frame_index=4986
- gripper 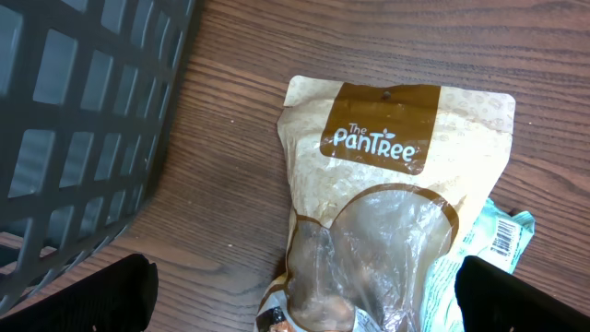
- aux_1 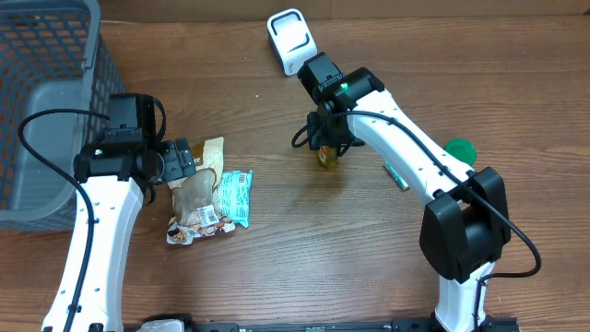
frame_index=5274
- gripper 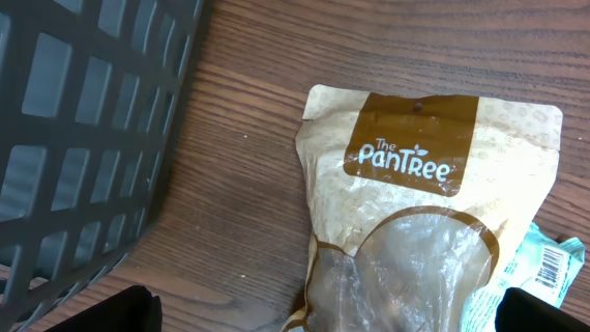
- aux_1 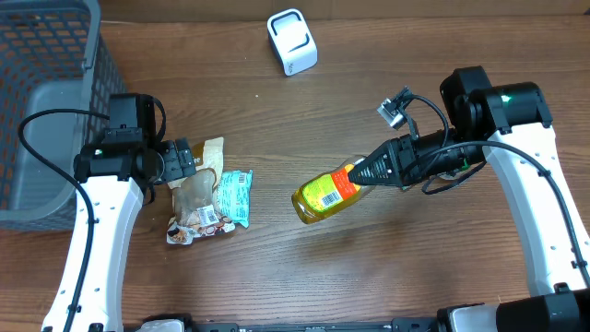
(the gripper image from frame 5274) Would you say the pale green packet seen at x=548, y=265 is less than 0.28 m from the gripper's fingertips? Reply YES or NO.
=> YES.
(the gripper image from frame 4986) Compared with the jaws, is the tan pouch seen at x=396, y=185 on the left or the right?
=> Right.
